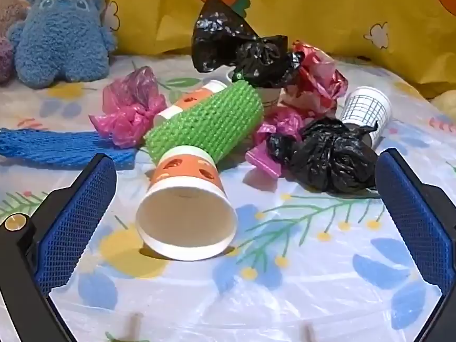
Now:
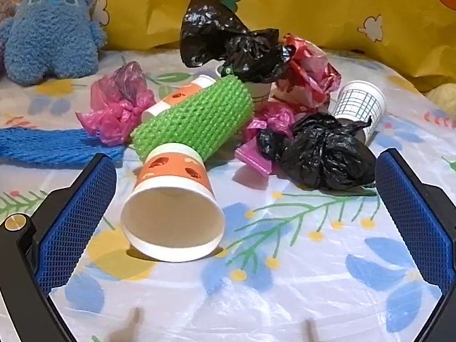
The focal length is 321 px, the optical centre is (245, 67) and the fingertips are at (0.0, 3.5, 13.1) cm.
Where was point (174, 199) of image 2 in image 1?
[187, 199]
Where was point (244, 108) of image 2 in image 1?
[254, 112]
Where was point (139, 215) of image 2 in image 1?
[153, 215]
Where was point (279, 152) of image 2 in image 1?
[288, 155]
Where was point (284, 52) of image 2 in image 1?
[294, 59]
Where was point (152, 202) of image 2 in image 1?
[166, 202]
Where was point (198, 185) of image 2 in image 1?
[212, 186]
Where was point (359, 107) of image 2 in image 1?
[366, 112]
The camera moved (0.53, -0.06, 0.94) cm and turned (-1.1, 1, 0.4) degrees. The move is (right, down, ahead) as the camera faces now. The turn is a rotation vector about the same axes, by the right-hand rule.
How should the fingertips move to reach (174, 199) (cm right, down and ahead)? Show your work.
In image 1: (187, 199)
Lens distortion: too large to triangulate
Depth by eye ≈ 19.1 cm
Right of the camera ≈ -4.6 cm
Down from the camera ≈ 8.5 cm
From the fingertips = (right, down, depth) - fingertips = (-4.6, 8.5, 19.1) - (0.0, 3.5, 13.1) = (-4.6, 5.0, 6.0) cm
Between the fingers? no
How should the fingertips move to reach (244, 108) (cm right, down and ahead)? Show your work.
In image 1: (254, 112)
Lens distortion: small
Corrected for the turn = (254, 112) rotated by (1.1, -1, -0.4) degrees = (249, 106)
Disparity in x = 249 - 244 = 5 px, too small to triangulate
Depth by eye ≈ 31.4 cm
Right of the camera = (x - centre x) · depth / focal length = (244 - 245) · 31.4 / 321 = -0.1 cm
Down from the camera = (y - centre y) · depth / focal length = (108 - 67) · 31.4 / 321 = 4.0 cm
From the fingertips = (right, down, depth) - fingertips = (-0.1, 4.0, 31.4) - (0.0, 3.5, 13.1) = (-0.1, 0.5, 18.3) cm
Between the fingers? no
